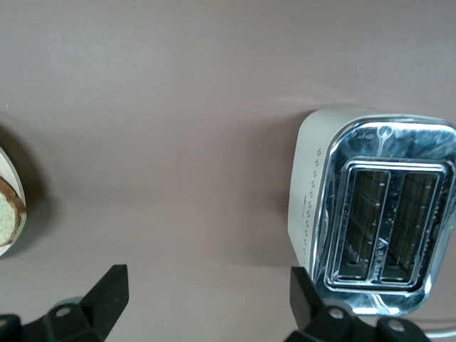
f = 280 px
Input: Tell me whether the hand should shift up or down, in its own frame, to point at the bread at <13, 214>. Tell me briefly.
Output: You'd move down.
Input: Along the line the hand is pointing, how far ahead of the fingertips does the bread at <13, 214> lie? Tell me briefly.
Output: Approximately 28 cm.
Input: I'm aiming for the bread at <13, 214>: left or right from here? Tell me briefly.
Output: Left for the bread at <13, 214>.
